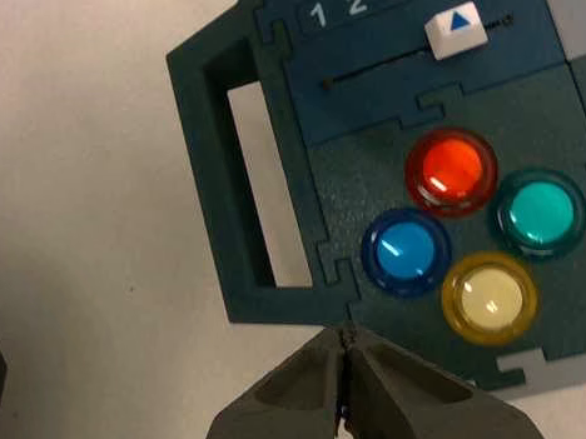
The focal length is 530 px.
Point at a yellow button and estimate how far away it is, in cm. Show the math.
Position in the image: (487, 287)
Edge pixels: (442, 298), (536, 298)
Size in pixels = 536 - 442 = 94 px
Real size ≈ 3.1 cm
Depth = focal length × real size / size in pixels = 530 × 3.1 / 94 = 17.5 cm
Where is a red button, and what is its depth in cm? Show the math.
Position in the image: (451, 165)
Edge pixels: (406, 172), (496, 172)
Size in pixels = 496 - 406 = 90 px
Real size ≈ 3.1 cm
Depth = focal length × real size / size in pixels = 530 × 3.1 / 90 = 18.3 cm
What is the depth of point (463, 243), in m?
0.189
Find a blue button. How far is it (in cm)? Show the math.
Position in the image: (403, 244)
Edge pixels: (376, 251), (435, 251)
Size in pixels = 435 - 376 = 59 px
Real size ≈ 2.0 cm
Depth = focal length × real size / size in pixels = 530 × 2.0 / 59 = 18.0 cm
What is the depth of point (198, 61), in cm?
21.7
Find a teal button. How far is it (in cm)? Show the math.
Position in the image: (544, 206)
Edge pixels: (507, 213), (575, 213)
Size in pixels = 575 - 507 = 68 px
Real size ≈ 2.1 cm
Depth = focal length × real size / size in pixels = 530 × 2.1 / 68 = 16.4 cm
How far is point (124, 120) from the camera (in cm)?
32.0
